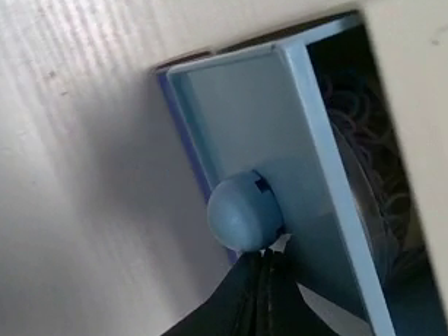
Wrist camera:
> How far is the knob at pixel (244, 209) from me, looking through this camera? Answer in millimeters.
140 mm from the camera.
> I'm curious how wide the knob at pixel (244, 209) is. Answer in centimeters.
I'd put it at 1.8 cm.
